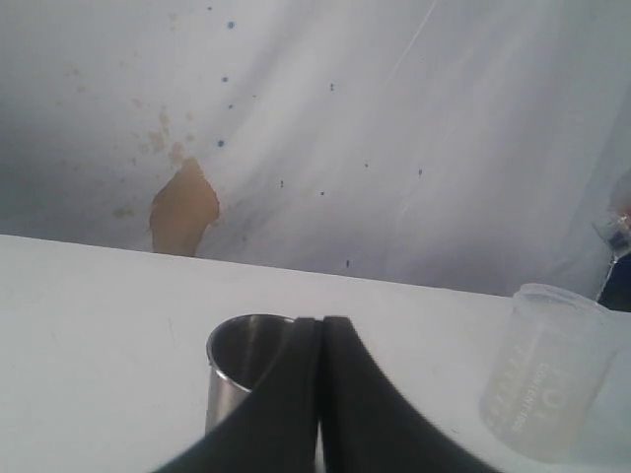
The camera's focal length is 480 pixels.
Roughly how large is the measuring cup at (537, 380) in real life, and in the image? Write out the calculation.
Real span ≈ 16.2 cm
Opposite edges: (504, 443), (581, 297)
Span in the image = sqrt((581 - 504)^2 + (443 - 297)^2) = 165 px
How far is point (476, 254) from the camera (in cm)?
88.8
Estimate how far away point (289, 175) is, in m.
0.80
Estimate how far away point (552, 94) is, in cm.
80.1
